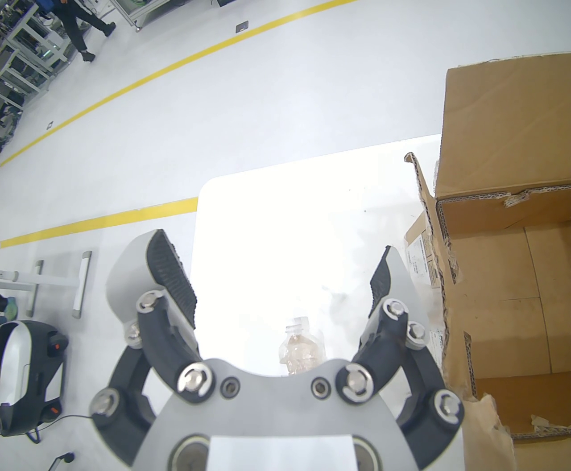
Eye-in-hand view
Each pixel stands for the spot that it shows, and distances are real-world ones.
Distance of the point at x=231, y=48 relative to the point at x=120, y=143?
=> About 1.23 m.
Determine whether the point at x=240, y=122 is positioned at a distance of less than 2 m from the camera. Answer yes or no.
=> yes
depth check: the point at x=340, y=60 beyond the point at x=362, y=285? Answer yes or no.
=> yes
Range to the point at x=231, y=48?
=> Looks like 1.65 m.
